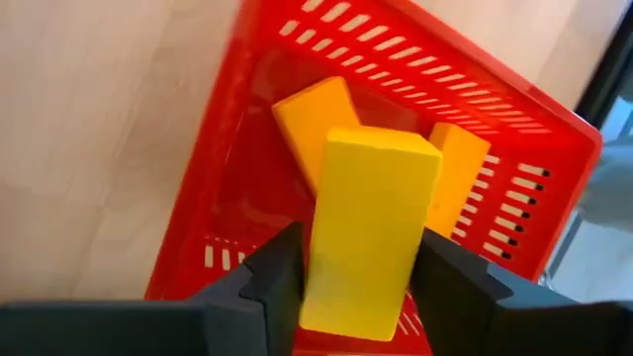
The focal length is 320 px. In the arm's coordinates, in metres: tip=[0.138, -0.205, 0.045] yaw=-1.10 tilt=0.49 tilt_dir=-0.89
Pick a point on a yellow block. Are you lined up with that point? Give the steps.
Yellow block: pixel (368, 232)
Where the gripper would land: (285, 193)
Error right in the picture: about -0.009 m (measured parallel to the ground, though from here the point appears right of the landing spot)
Error up in the picture: about 0.013 m (measured parallel to the ground, though from here the point appears below the landing spot)
Picture right, in the arm's axes = (cos(yaw), sin(yaw)) = (cos(-1.10), sin(-1.10)) = (0.454, -0.891)
Picture up, in the arm's axes = (-sin(yaw), cos(yaw)) = (0.891, 0.454)
Move = error right * picture right + error up * picture up = -0.009 * (0.454, -0.891) + 0.013 * (0.891, 0.454) = (0.007, 0.014) m
Goal = tip + move = (0.138, -0.205) + (0.007, 0.014) = (0.145, -0.191) m
Length of the move = sqrt(0.007^2 + 0.014^2) = 0.016 m
Lined up (within 0.02 m)? 0.016 < 0.02, so yes
